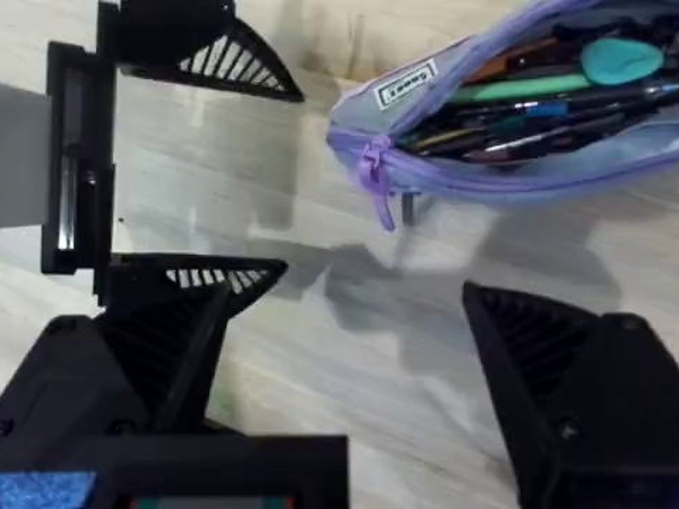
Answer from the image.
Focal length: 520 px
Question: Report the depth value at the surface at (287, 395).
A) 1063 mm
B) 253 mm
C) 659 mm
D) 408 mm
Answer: D

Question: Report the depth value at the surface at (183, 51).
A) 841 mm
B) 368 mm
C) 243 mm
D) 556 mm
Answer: C

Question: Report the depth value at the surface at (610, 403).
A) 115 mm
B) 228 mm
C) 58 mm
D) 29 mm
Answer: A

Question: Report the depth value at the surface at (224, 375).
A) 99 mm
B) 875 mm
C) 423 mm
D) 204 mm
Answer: C

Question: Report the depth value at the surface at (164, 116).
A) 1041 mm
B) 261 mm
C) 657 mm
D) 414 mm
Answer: D

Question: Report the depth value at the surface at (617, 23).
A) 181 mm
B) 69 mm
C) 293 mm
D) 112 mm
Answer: C

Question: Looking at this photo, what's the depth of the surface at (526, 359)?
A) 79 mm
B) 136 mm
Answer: B

